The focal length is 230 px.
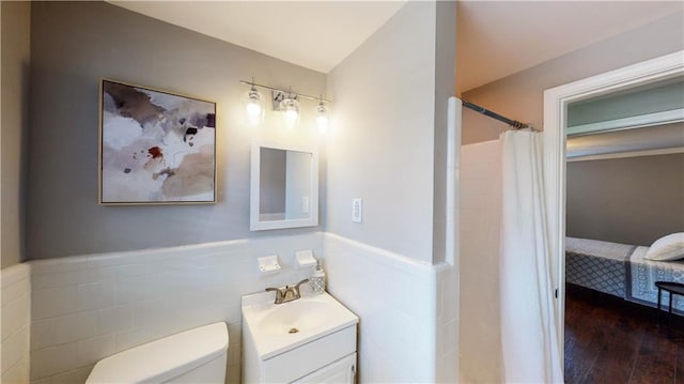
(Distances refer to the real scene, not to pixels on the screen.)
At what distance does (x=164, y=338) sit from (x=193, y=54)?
1485 millimetres

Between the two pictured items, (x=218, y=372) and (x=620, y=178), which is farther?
(x=620, y=178)

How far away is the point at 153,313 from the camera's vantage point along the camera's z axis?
3.74 ft

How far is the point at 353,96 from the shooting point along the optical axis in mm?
1374

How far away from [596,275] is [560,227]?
2919mm

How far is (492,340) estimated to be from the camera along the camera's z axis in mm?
1532

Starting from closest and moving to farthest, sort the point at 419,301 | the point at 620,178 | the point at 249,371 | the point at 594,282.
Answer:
the point at 419,301 < the point at 249,371 < the point at 594,282 < the point at 620,178

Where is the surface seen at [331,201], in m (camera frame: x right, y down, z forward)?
(-0.07, 0.07, 1.58)

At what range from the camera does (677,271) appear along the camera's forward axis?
8.36ft

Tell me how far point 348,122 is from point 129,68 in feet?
3.65

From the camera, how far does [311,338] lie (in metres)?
1.09

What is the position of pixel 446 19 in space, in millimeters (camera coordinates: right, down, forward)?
(432, -713, 952)

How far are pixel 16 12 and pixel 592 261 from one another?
17.8 feet

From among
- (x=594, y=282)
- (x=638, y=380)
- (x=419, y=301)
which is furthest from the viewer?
(x=594, y=282)

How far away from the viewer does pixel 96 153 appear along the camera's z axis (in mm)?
1025

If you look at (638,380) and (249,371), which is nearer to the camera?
(249,371)

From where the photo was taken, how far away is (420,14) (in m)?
0.96

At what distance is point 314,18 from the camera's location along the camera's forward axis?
112 cm

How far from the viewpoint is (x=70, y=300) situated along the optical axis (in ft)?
3.24

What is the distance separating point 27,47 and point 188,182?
742 millimetres

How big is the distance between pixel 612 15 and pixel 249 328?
2.24 metres

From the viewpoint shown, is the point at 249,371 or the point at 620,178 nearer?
the point at 249,371

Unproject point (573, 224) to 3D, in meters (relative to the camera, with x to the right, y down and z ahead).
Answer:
(4.53, 0.63, 4.50)
